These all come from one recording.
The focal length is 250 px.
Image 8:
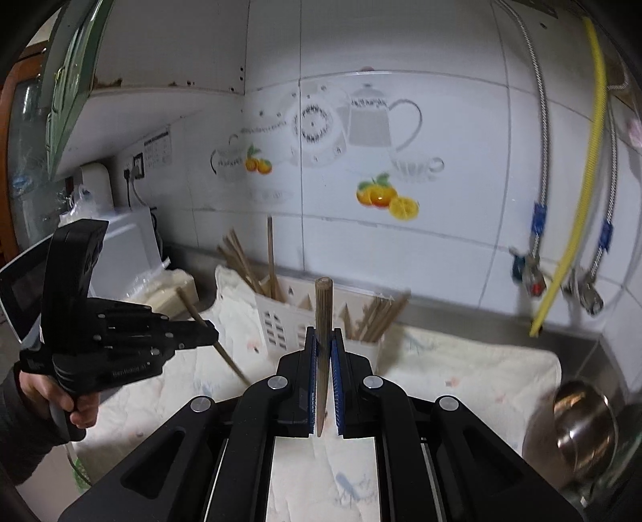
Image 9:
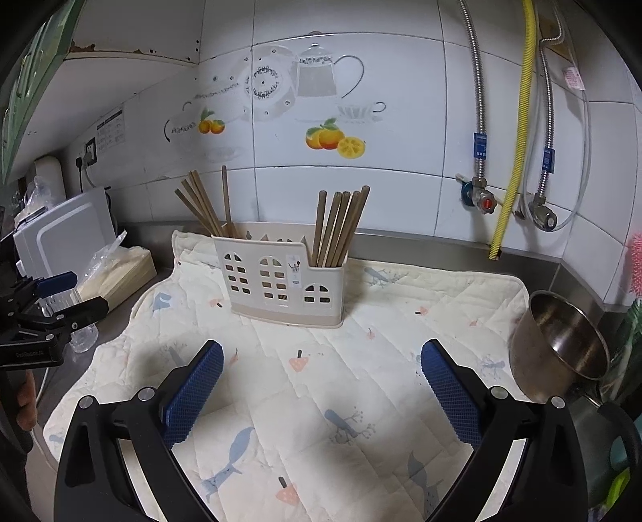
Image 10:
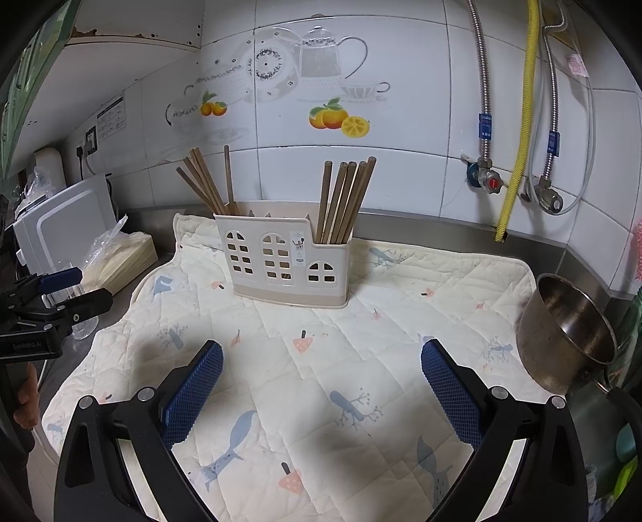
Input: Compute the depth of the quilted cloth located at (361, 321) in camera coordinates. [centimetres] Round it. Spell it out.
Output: Thirty-four centimetres.
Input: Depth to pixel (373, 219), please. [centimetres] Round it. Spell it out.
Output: Forty centimetres.
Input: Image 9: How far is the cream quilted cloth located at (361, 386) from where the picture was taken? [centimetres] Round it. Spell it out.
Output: Twenty-eight centimetres.
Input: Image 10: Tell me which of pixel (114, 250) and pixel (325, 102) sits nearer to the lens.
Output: Pixel (325, 102).
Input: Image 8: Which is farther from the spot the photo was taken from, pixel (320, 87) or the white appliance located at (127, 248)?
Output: The white appliance located at (127, 248).
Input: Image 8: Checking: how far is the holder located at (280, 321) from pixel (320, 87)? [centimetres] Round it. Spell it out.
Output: Thirty-seven centimetres.
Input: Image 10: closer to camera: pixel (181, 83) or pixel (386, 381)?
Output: Pixel (386, 381).
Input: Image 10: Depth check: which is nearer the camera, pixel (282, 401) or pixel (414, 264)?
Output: Pixel (282, 401).
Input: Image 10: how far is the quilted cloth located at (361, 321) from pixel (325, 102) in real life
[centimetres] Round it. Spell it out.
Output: Thirty-five centimetres.
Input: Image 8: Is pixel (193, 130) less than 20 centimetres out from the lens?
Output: No.
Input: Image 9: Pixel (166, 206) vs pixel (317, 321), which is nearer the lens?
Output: Pixel (317, 321).
